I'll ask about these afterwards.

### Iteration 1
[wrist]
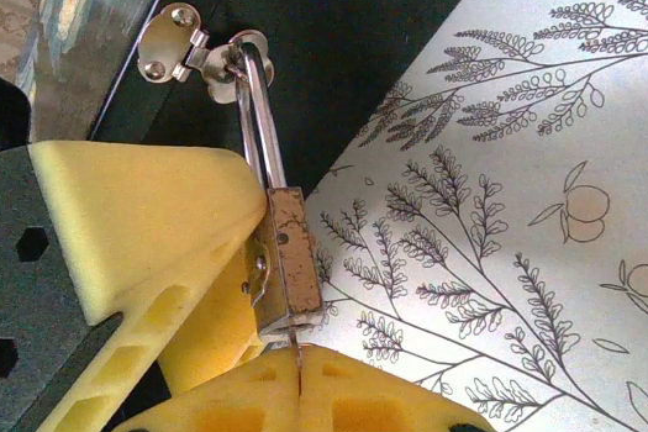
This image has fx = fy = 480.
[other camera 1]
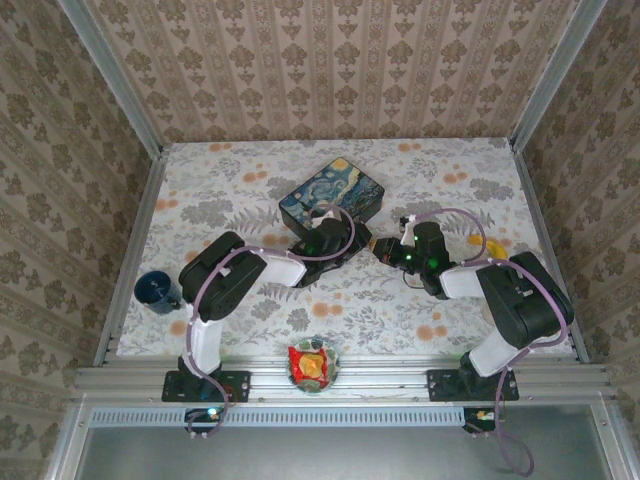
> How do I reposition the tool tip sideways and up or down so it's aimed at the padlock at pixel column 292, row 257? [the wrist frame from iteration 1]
0.0 inches to the left, 0.9 inches up.

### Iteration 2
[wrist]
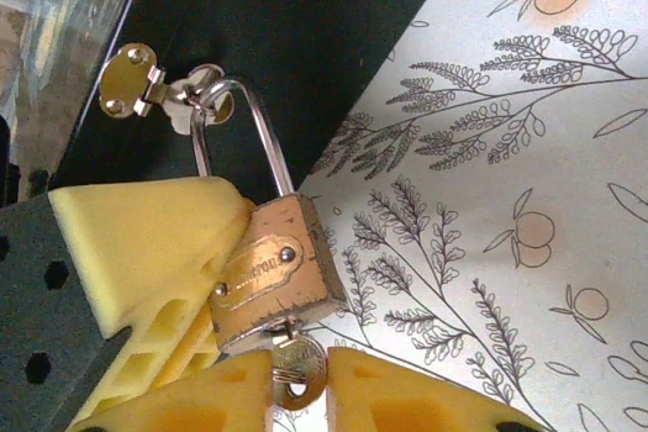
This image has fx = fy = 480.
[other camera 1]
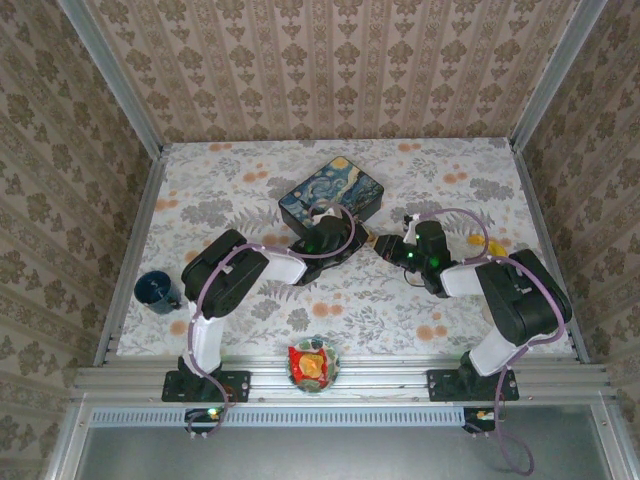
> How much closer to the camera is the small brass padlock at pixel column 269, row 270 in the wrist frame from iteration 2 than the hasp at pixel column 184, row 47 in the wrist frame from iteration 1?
0.8 inches.
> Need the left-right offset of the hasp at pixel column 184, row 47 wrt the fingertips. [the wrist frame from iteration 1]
1.1 inches to the left.
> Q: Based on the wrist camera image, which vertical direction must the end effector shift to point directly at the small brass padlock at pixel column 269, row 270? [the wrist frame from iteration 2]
Up.
